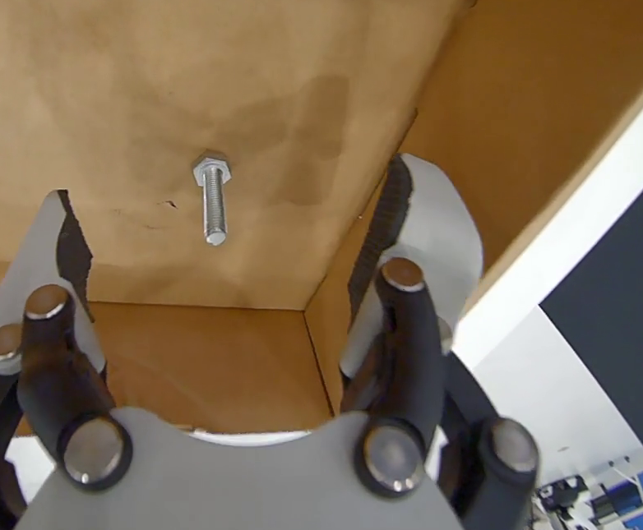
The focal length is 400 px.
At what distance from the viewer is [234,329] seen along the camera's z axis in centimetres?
20.8

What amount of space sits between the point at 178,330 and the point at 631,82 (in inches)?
7.48

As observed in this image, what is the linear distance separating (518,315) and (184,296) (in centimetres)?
23.8

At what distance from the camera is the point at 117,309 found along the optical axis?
188mm

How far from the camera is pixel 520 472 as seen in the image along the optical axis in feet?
0.265

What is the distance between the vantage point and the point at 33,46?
3.73 inches

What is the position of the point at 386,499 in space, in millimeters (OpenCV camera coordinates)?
(8, 32, 63)

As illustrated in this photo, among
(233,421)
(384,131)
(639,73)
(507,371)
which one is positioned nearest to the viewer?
(639,73)

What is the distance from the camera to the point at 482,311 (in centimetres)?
29.9

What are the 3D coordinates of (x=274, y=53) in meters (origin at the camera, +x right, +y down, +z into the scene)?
(-0.015, -0.068, 0.118)

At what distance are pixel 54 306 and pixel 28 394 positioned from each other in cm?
1.9

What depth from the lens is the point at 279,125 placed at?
0.456 feet

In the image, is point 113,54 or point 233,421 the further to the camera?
point 233,421

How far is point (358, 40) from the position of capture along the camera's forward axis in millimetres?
123

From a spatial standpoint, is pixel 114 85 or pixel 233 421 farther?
pixel 233 421

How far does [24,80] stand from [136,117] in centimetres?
3.6

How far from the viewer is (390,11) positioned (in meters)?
0.118
